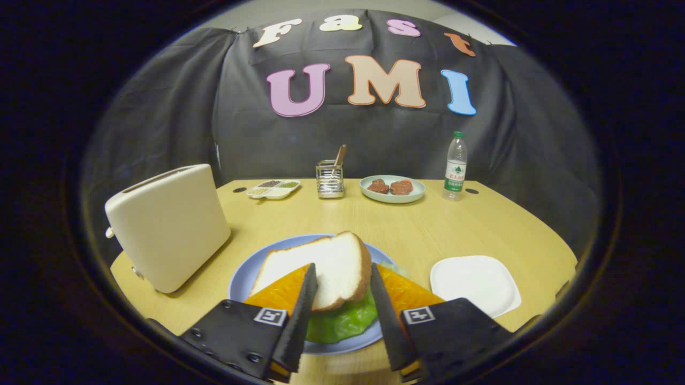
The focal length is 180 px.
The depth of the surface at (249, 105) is 64.1 centimetres.
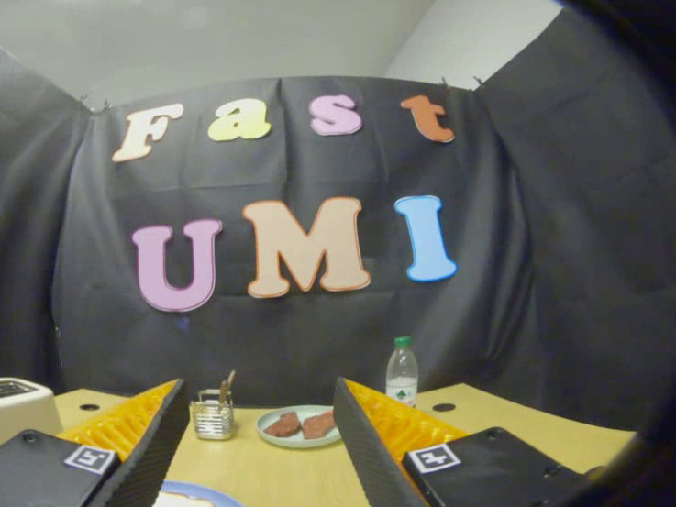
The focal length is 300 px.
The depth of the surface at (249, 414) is 58.9 centimetres.
